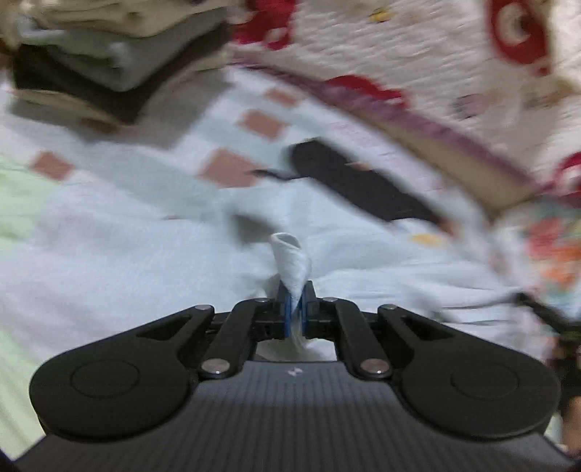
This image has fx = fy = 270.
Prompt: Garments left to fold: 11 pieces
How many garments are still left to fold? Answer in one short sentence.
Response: There are 11 pieces left to fold.

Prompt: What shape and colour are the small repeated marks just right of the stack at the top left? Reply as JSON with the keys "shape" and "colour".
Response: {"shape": "square", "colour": "brown"}

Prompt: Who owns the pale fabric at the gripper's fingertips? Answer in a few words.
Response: can't tell from the photo

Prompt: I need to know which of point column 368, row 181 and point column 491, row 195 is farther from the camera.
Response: That's point column 491, row 195.

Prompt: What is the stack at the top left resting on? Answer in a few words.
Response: a patterned sheet

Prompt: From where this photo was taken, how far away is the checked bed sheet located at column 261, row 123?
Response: Around 0.427 meters.

